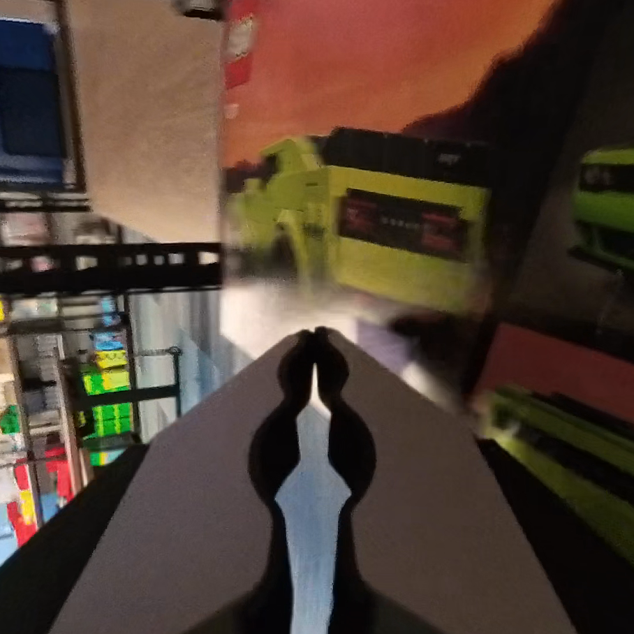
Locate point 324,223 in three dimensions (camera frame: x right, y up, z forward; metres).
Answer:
(0.002, 0.025, 0.168)

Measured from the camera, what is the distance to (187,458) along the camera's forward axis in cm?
9.0

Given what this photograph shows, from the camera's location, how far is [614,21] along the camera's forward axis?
8.7 cm

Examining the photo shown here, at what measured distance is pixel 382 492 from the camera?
83 millimetres

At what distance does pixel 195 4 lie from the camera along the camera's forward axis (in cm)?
40.8

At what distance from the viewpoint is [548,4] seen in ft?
0.321

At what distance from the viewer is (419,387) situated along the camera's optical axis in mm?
131

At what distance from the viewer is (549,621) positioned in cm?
6.3

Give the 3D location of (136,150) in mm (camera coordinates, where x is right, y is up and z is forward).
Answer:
(-286, 253, 934)

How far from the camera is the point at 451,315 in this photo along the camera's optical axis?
0.120 metres

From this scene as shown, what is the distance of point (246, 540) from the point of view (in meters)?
0.074
